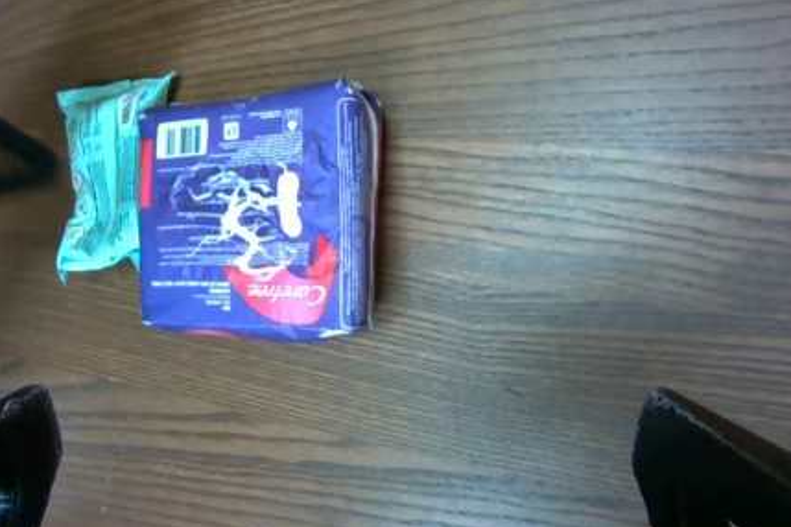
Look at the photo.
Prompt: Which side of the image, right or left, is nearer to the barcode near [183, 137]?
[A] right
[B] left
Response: [B]

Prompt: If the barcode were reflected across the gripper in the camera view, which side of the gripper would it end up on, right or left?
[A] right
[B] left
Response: [A]

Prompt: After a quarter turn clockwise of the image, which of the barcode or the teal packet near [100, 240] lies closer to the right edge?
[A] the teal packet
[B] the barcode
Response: [B]

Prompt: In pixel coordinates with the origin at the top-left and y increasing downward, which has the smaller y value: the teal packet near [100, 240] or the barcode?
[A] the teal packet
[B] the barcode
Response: [B]

